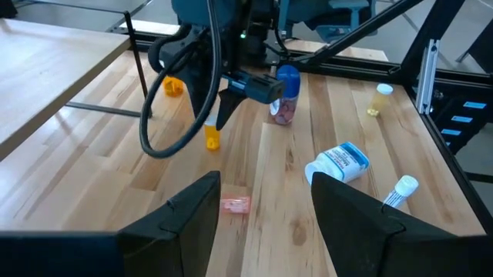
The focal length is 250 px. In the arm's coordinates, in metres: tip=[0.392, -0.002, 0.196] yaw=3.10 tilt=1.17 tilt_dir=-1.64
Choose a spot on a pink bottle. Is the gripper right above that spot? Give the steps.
Pink bottle: pixel (234, 204)
Spot straight below the gripper: below the picture
Error right in the picture ~ -0.017 m
Error up in the picture ~ 0.121 m
Picture right, in the arm's axes = (cos(yaw), sin(yaw)) = (cos(3.10), sin(3.10)) = (-0.999, 0.042)
Picture up, in the arm's axes = (-sin(yaw), cos(yaw)) = (-0.042, -0.999)
Move = error right * picture right + error up * picture up = -0.017 * (-0.999, 0.042) + 0.121 * (-0.042, -0.999) = (0.012, -0.122) m
Target = tip + move = (0.392, -0.002) + (0.012, -0.122) = (0.404, -0.124) m
Length of the move = sqrt(0.012**2 + (-0.122)**2) = 0.123 m
Lined up (within 0.02 m)? 0.123 >= 0.02, so no
